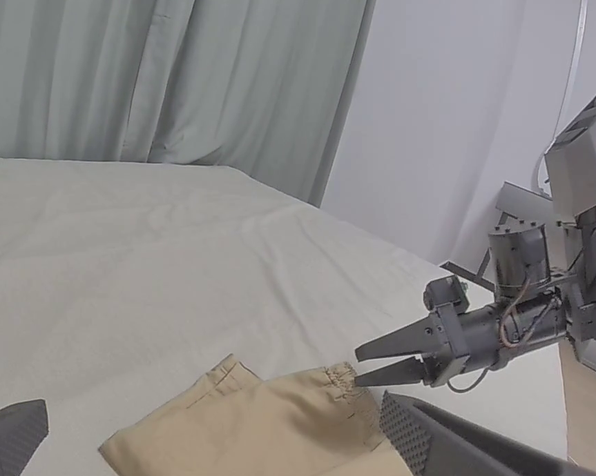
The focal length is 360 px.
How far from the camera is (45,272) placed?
1.429 ft

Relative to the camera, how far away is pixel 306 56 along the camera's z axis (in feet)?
5.689

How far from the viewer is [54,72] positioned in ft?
2.872

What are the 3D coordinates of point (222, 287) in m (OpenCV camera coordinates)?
(-0.124, 0.083, 0.587)

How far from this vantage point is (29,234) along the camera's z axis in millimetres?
509

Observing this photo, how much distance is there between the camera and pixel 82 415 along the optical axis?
269 millimetres

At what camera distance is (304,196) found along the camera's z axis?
2.235m

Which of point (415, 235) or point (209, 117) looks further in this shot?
point (415, 235)

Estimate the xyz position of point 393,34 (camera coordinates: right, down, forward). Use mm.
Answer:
(618, -1188, 1988)

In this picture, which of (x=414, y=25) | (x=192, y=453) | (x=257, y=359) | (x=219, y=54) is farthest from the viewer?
(x=414, y=25)

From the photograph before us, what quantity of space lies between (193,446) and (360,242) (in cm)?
93.7

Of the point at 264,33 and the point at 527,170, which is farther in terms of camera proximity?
the point at 527,170

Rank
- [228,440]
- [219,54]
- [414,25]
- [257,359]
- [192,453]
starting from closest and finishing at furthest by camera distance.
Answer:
1. [192,453]
2. [228,440]
3. [257,359]
4. [219,54]
5. [414,25]

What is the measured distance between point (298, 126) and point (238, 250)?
1.336 m

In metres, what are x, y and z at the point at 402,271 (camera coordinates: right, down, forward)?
(0.289, 0.091, 0.996)

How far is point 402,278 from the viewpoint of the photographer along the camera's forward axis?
0.933 metres

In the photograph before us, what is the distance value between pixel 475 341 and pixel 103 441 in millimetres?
343

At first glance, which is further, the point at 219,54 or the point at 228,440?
the point at 219,54

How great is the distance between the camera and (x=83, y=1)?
852 millimetres

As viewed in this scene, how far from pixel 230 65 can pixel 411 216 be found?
4.353 feet

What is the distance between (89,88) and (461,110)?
1.868 metres

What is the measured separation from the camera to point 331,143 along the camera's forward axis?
2.199 meters

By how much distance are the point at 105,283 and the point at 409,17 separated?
2.211 meters
